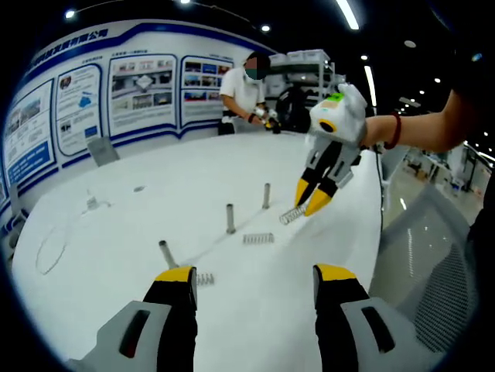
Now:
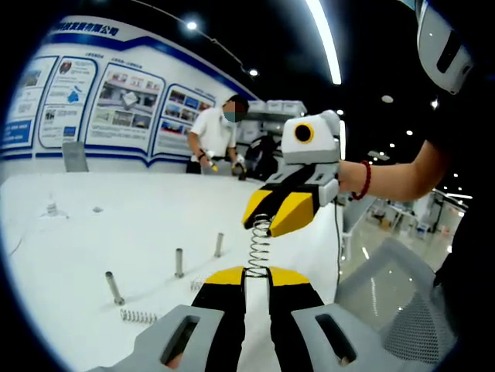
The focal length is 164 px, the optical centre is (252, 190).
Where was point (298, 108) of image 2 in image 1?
[321, 56]
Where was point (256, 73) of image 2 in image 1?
[268, 28]
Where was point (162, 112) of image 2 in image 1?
[181, 85]
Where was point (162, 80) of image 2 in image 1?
[172, 56]
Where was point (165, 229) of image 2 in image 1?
[210, 190]
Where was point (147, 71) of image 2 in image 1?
[154, 53]
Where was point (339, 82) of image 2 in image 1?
[356, 27]
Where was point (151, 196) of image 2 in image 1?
[190, 163]
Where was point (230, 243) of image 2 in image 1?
[277, 194]
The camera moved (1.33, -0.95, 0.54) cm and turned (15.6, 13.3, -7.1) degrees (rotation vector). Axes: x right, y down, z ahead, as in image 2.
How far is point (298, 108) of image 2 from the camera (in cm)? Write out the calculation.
In image 1: (321, 56)
Lens distortion: too large to triangulate
Depth by eye ≈ 223.7 cm
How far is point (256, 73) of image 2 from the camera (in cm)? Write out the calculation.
In image 1: (268, 28)
Lens distortion: too large to triangulate
Depth by eye ≈ 250.8 cm
